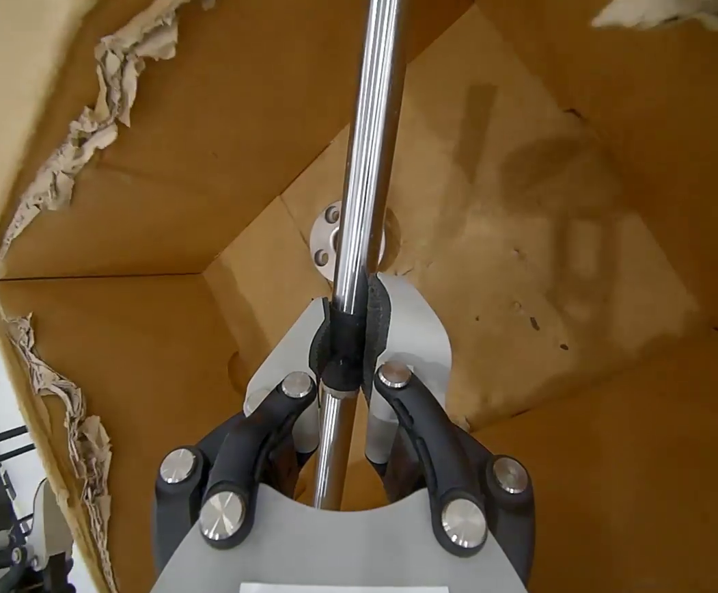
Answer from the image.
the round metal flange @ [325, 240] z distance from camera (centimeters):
22.4
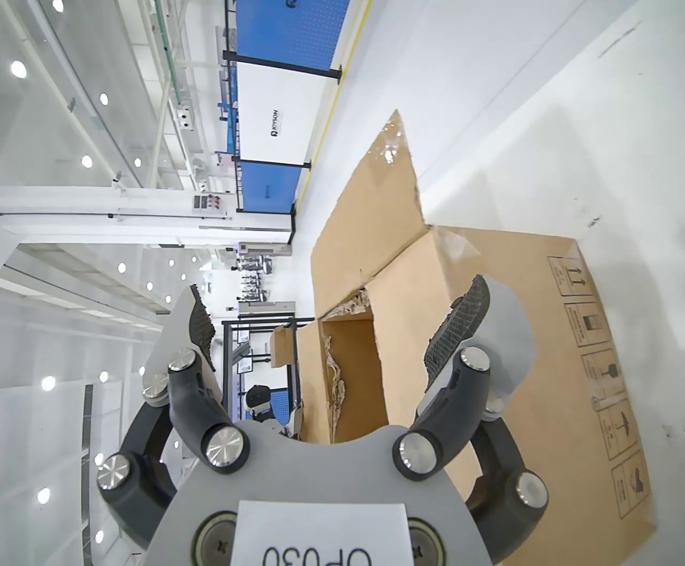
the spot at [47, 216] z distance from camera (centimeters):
295.9
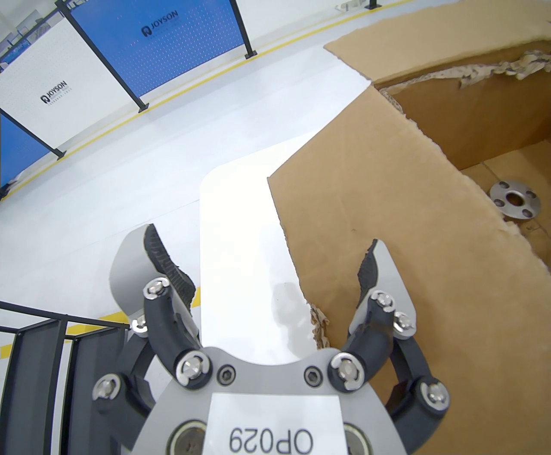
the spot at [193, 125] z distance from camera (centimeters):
185.0
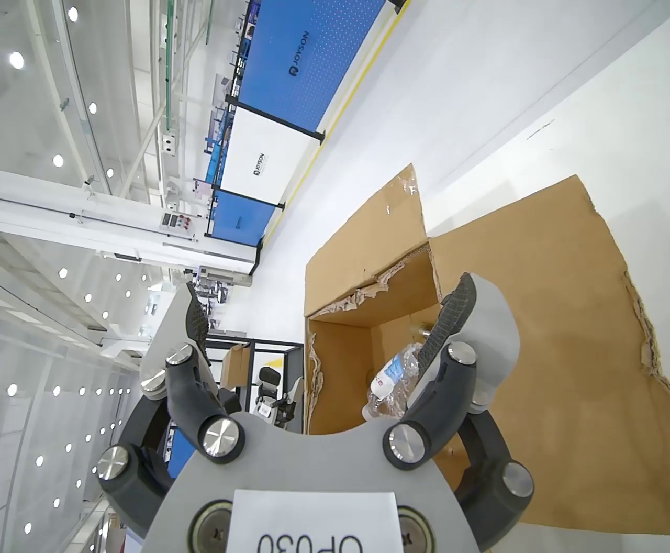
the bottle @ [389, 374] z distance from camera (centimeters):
40.6
